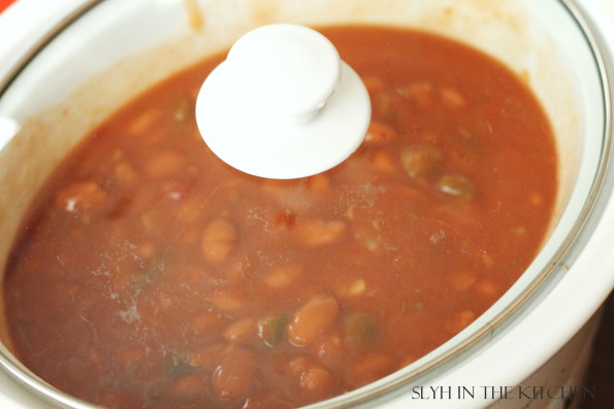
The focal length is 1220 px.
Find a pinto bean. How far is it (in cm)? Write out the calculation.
Pixel: (235, 375)
Opposite edges: (222, 400), (248, 350)
Span in the image = √((248 − 222)² + (400 − 350)²) = 56 px
Actual span ≈ 1.6 cm
Distance = focal length × actual span / span in the image = 1220 × 1.6 / 56 = 34.9 cm
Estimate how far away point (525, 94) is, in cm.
41.1
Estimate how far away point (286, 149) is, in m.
0.367
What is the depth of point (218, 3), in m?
0.432
